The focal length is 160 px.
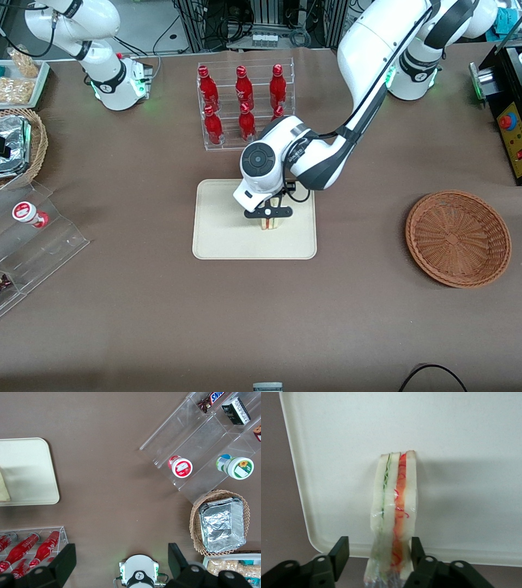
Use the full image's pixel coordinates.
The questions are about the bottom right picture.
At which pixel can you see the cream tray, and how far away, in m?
(465, 453), 0.205 m

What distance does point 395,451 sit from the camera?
211 mm

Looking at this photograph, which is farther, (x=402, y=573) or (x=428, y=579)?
(x=402, y=573)

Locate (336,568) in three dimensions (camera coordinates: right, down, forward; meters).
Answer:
(-0.042, 0.058, 0.118)

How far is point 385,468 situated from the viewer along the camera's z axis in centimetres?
18.7

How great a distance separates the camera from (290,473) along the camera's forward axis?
0.23 metres

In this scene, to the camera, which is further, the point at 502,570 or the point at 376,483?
the point at 502,570

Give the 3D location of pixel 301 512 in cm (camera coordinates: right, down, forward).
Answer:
(-14.8, 3.3, 25.7)

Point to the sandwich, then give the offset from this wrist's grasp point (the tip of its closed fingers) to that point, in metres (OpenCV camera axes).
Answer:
(394, 497), offset (0.014, -0.047, -0.009)

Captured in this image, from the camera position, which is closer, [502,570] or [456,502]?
[456,502]

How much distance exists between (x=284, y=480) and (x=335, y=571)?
0.617 feet

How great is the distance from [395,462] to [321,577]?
0.465ft

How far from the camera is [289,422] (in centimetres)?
20.8

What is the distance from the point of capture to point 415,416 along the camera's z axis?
195mm

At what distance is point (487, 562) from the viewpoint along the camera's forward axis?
0.839ft

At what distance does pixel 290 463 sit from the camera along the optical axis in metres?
0.23

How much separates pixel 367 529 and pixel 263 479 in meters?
0.18

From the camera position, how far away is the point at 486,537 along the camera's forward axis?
0.24 meters
